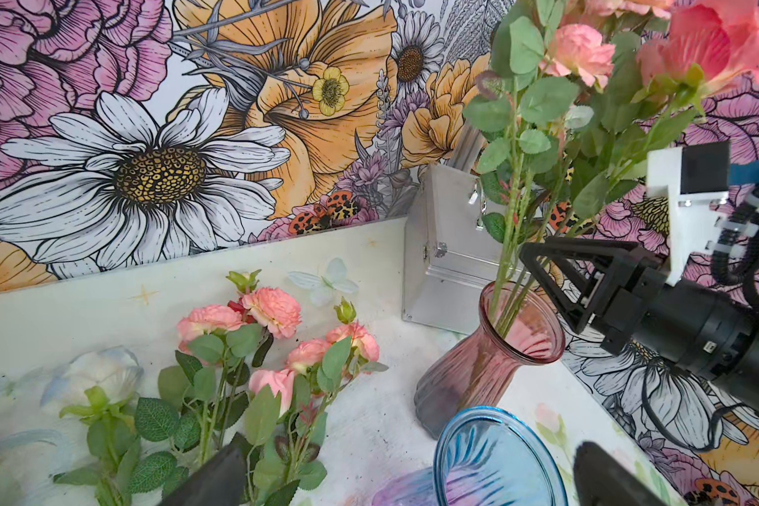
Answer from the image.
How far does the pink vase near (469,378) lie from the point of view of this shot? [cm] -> 40.1 centimeters
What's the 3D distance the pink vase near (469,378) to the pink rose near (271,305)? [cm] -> 25.9 centimeters
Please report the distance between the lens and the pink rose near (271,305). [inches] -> 16.8 inches
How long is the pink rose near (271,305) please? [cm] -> 6.7 centimeters
